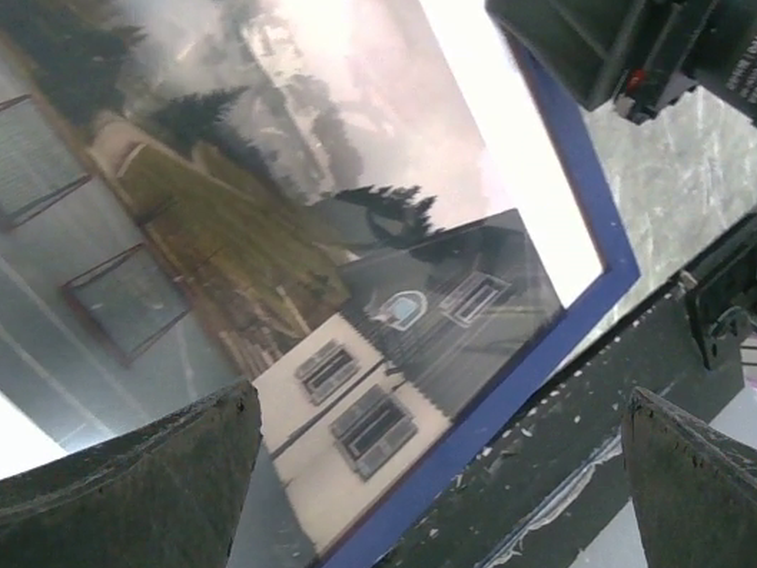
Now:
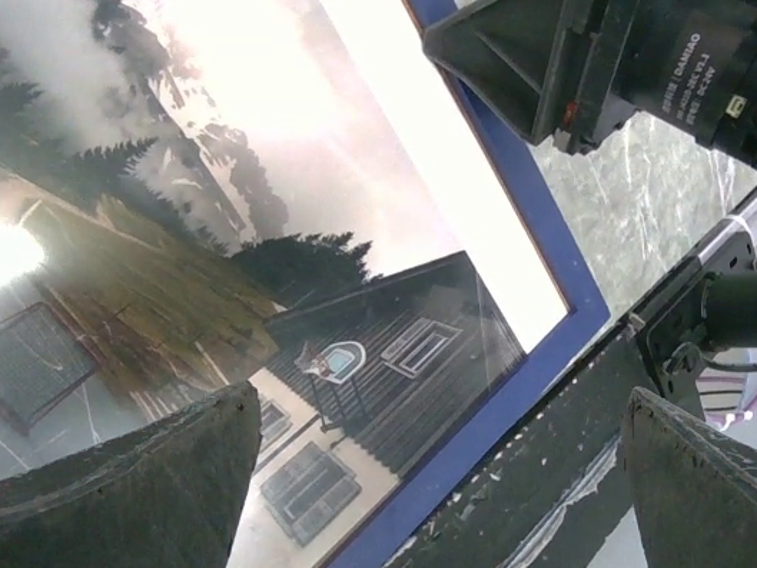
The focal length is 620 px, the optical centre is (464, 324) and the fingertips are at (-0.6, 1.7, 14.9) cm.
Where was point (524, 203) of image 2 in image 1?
[572, 165]
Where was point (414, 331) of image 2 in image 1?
[469, 283]
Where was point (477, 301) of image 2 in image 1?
[525, 256]
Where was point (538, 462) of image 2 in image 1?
[571, 420]
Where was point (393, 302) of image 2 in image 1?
[452, 255]
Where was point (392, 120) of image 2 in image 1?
[457, 77]
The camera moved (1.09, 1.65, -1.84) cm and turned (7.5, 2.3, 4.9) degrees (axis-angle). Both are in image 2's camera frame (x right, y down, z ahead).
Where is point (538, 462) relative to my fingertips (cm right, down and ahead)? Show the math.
Same point in image 1: (571, 420)
Lens distortion: small
Corrected for the turn = (571, 420) rotated by (-7.5, -2.3, -4.9) degrees = (560, 496)
Parallax in y = 496 - 462 = 34 px
Pixels from centre = 496 - 324 = 172 px
Depth = (focal length · move down - pixels from centre · move ahead) / parallax = (620 · 1.65 - 172 · (-1.84)) / 34 = (1023 - (-316.48)) / 34 = 1339.48 / 34 = 39.4 cm
Right of the camera = (x - centre x) · depth / focal length = (538 - 464) · 39.4 / 620 = 4.7 cm
Down from the camera = (y - centre y) · depth / focal length = (462 - 324) · 39.4 / 620 = 8.8 cm
Offset = (right, down, depth) - fingertips = (4.7, 8.8, 39.4) - (-0.6, 1.7, 14.9) = (5.3, 7.1, 24.5) cm
Between the fingers? no
